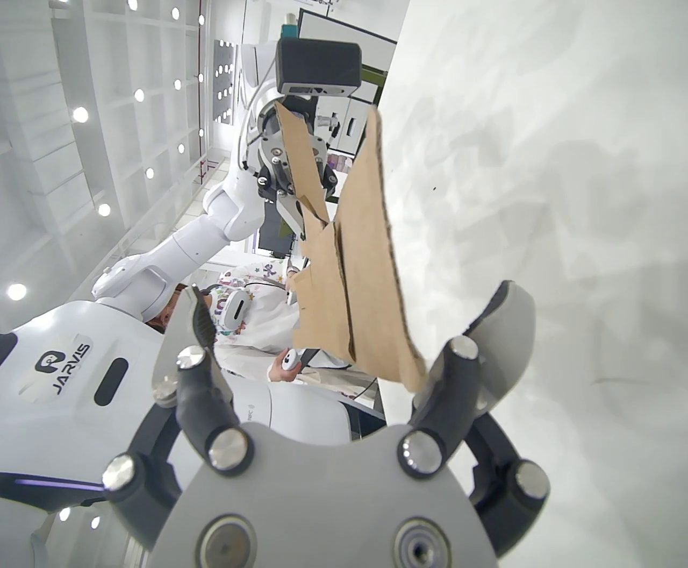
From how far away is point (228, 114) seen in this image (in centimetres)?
568.1

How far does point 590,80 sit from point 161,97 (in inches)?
249.68

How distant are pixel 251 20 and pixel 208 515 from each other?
20.262 ft

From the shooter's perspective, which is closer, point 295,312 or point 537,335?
point 537,335

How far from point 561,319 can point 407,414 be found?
0.243 metres

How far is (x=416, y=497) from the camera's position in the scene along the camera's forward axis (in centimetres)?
5.1

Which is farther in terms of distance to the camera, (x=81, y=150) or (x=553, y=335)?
(x=81, y=150)

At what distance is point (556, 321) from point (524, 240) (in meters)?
0.067

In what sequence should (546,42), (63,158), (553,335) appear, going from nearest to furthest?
(553,335) < (546,42) < (63,158)

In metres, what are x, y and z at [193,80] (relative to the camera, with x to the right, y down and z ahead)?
(-3.051, -3.897, 5.096)

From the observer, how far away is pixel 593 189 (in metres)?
0.152

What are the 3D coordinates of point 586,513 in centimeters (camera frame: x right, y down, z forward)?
(14.4, 14.4, 12.5)

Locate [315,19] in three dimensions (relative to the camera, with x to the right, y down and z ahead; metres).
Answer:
(-0.116, -1.185, 1.160)

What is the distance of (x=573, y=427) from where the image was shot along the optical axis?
14.4 centimetres

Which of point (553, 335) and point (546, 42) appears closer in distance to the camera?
point (553, 335)

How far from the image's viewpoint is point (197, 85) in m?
5.259

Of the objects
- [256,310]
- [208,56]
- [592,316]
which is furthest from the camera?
[208,56]

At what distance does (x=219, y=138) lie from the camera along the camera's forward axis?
19.777ft

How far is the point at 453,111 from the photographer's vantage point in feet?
0.999

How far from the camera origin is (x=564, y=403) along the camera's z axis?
0.501 ft

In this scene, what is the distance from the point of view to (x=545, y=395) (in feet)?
0.542

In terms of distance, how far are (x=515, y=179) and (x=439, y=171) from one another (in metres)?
0.123
